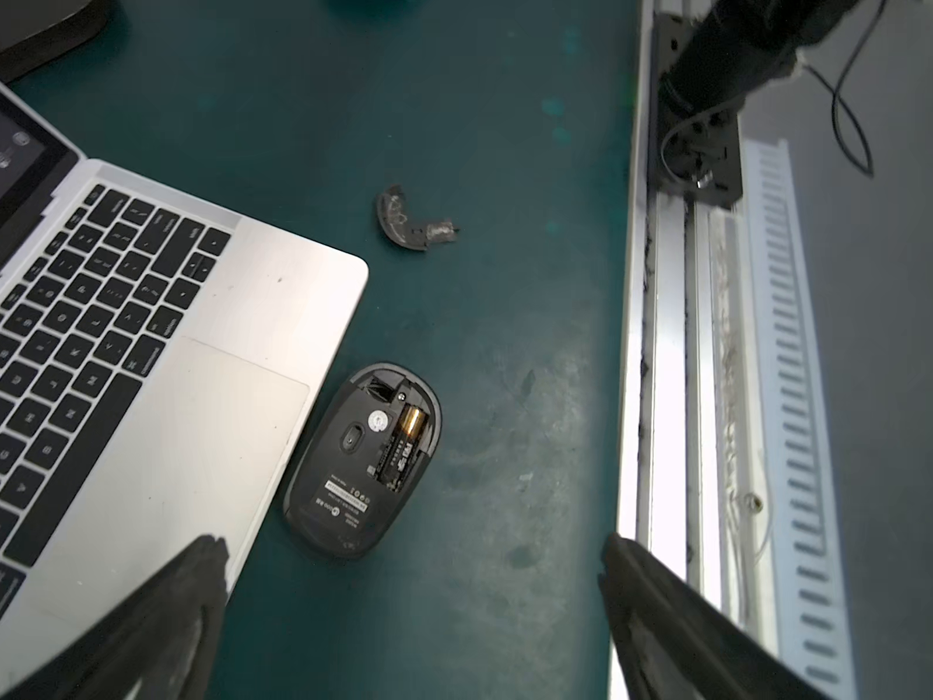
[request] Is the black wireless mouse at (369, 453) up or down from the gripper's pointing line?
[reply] Down
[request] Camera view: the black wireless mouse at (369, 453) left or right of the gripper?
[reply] Left
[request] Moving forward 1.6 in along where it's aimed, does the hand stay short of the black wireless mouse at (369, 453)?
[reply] Yes
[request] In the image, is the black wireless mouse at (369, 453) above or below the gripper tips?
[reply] Above
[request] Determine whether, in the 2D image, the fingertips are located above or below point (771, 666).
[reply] Above
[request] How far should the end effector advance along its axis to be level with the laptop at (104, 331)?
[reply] 0.146 m
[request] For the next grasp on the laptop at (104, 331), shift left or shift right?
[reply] Left
